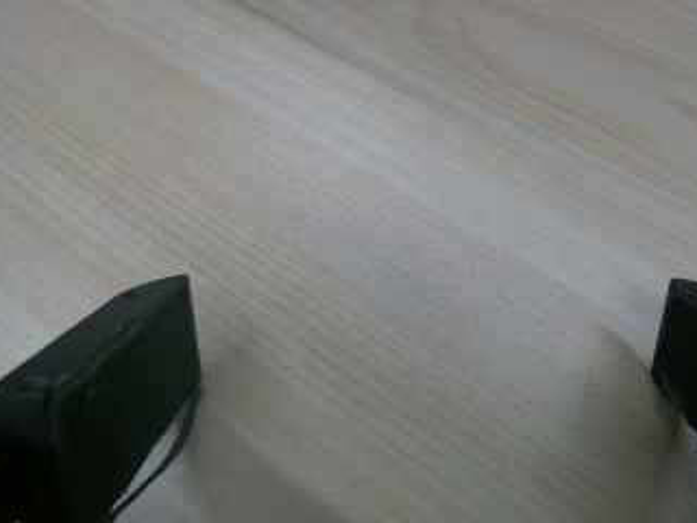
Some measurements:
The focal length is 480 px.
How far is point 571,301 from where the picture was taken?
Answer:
103 millimetres
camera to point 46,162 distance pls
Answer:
130 millimetres
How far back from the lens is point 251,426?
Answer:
96 millimetres
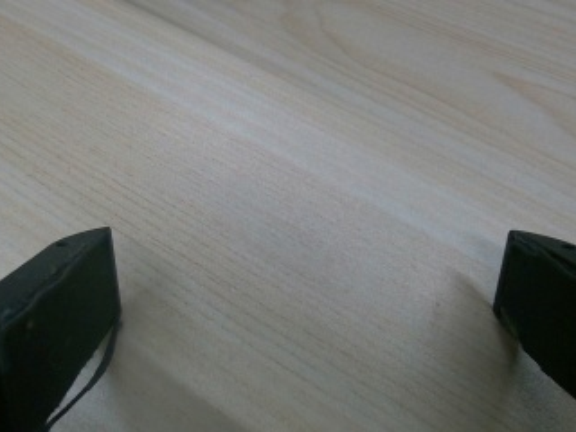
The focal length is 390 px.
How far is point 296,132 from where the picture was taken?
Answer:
124 millimetres
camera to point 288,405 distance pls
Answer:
89 millimetres
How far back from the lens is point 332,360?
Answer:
94 millimetres
